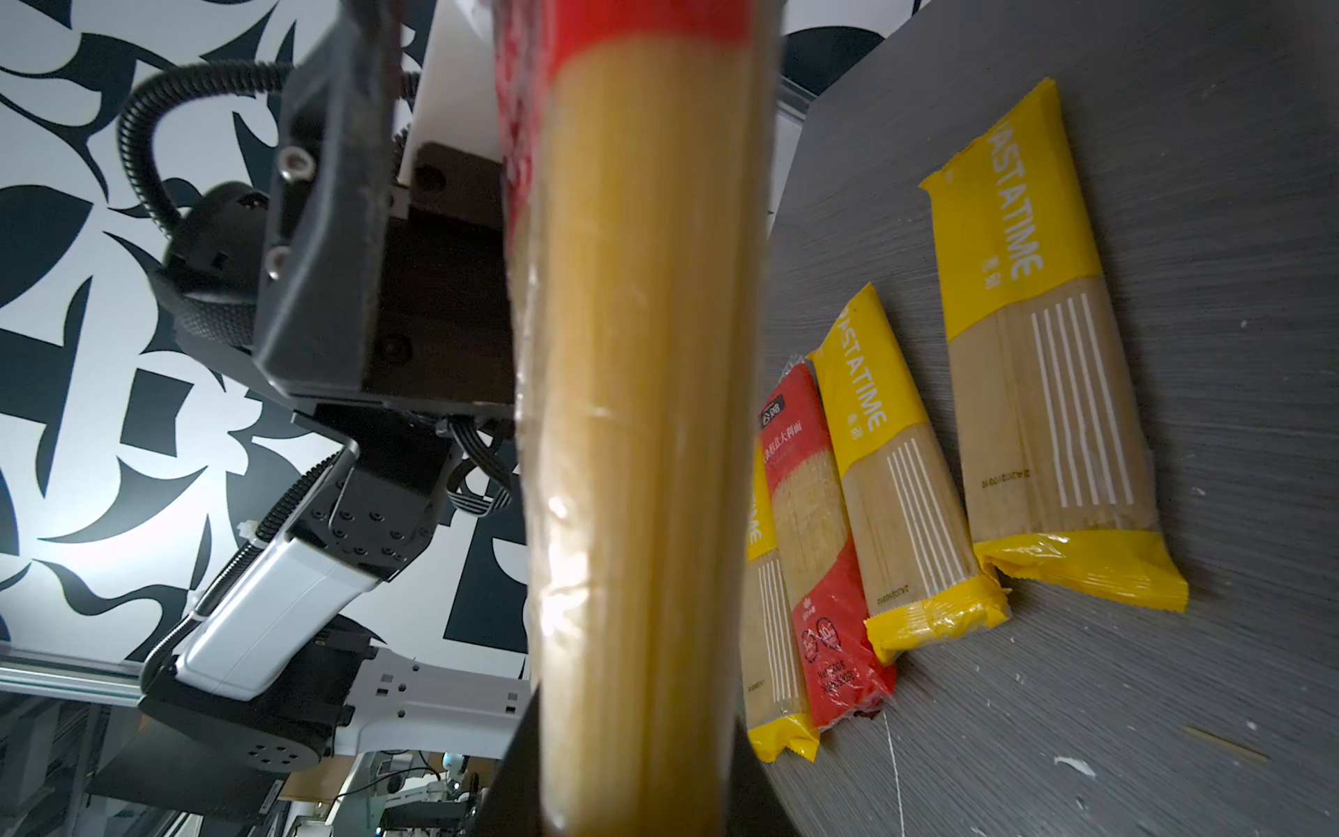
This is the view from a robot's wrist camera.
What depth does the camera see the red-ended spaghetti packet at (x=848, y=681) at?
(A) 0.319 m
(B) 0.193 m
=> (A) 0.319 m
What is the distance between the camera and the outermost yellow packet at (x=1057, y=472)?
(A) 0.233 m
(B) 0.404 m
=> (A) 0.233 m
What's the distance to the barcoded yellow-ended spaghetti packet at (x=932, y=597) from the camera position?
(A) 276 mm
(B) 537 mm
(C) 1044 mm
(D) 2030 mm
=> (A) 276 mm
